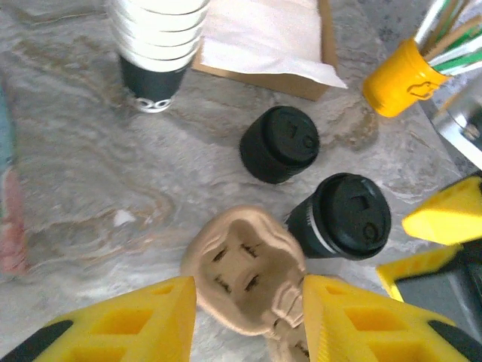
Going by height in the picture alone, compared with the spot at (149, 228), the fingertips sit lower.
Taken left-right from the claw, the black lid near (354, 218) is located 10 centimeters to the right.
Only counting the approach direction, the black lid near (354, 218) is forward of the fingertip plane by 17 centimeters.
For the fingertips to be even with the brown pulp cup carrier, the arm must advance 18 centimeters.
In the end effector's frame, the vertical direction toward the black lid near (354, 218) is down.
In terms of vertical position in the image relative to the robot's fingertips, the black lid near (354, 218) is further up.
